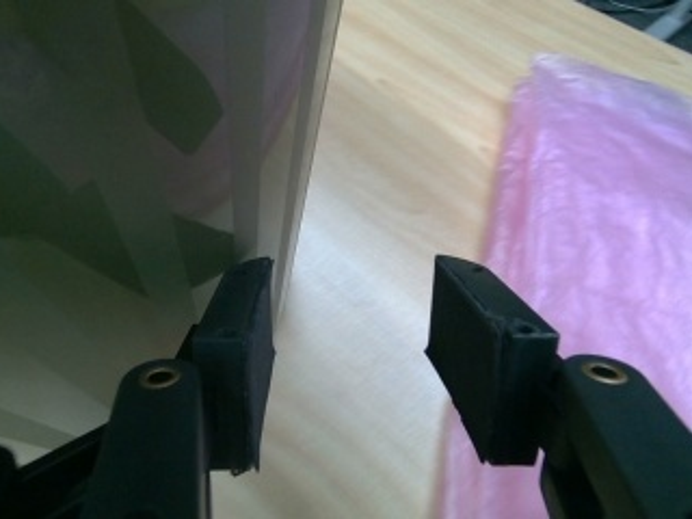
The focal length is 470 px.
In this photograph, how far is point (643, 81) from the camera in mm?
304

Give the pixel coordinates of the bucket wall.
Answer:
[72,139]

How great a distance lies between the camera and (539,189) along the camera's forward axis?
24.9 cm

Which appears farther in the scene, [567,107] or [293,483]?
[567,107]

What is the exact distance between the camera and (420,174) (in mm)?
246

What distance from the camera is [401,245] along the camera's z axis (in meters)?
0.221

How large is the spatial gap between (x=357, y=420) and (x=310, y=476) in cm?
2.6

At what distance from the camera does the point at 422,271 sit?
21.5 cm

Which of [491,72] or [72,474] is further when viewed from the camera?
[491,72]

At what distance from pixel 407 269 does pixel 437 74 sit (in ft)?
0.474

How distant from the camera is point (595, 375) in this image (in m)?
0.069

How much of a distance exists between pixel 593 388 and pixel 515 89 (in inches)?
10.50

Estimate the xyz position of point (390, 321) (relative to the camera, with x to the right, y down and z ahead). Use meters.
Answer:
(0.018, 0.026, 0.200)

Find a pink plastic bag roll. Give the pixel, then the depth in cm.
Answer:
(613, 217), 24.4 cm

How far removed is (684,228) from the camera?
9.70 inches

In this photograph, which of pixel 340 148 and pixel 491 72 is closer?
pixel 340 148

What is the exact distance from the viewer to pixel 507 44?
31.8cm

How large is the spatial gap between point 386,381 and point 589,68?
247mm

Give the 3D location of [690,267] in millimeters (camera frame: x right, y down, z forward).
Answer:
(163, 4, 234)
